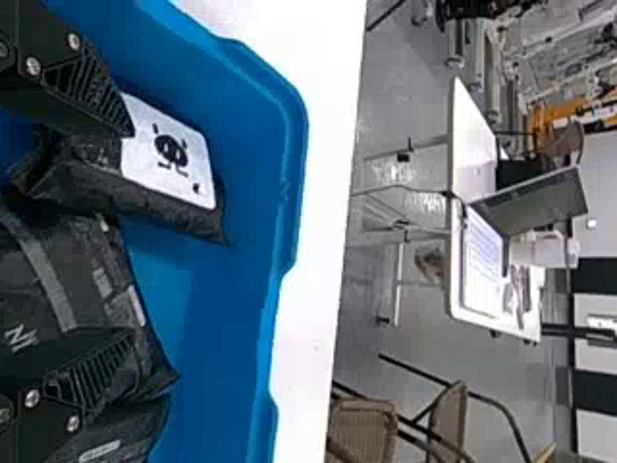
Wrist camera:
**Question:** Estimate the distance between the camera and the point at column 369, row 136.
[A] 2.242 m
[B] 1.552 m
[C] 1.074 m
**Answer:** [A] 2.242 m

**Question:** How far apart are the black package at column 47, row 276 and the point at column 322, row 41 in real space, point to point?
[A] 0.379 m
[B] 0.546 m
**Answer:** [A] 0.379 m

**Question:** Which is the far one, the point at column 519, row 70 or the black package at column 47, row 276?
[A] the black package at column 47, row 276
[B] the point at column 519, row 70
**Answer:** [B] the point at column 519, row 70

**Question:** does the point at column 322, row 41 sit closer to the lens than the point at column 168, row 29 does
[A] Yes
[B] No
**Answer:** [B] No

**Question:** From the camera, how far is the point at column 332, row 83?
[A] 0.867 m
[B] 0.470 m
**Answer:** [B] 0.470 m

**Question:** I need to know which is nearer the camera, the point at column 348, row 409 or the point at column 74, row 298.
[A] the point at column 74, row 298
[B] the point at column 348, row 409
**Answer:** [A] the point at column 74, row 298

